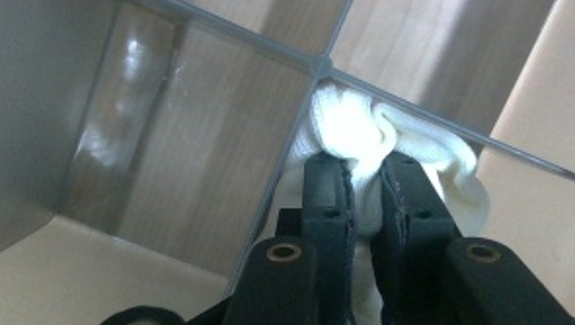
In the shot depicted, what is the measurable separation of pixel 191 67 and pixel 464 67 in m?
0.082

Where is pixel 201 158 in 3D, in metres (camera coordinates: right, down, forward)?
(-0.026, -0.001, 0.134)

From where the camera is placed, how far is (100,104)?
13.3cm

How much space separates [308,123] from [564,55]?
8.3cm

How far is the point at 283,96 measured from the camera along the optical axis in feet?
0.424

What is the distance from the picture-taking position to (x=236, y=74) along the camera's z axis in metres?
0.129

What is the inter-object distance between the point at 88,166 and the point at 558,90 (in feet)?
0.483

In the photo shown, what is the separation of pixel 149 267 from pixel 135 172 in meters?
0.030

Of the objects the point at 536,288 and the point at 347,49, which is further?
the point at 347,49

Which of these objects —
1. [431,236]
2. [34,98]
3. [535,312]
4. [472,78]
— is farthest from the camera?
[472,78]

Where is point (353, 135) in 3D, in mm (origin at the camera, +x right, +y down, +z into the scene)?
(17, -7, 105)

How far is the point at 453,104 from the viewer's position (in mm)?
126

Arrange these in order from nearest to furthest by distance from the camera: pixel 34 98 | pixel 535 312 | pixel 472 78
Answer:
pixel 535 312, pixel 34 98, pixel 472 78

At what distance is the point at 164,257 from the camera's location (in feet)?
0.453

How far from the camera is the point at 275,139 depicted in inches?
5.21

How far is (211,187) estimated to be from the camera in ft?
0.443

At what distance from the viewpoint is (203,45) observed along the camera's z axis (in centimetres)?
12.8

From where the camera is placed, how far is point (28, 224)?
0.404 ft

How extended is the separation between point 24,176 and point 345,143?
0.272 feet

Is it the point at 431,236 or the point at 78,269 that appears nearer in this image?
the point at 431,236

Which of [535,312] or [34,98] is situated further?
[34,98]

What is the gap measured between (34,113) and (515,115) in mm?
134

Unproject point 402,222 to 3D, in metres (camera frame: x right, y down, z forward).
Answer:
(0.022, 0.012, 0.080)
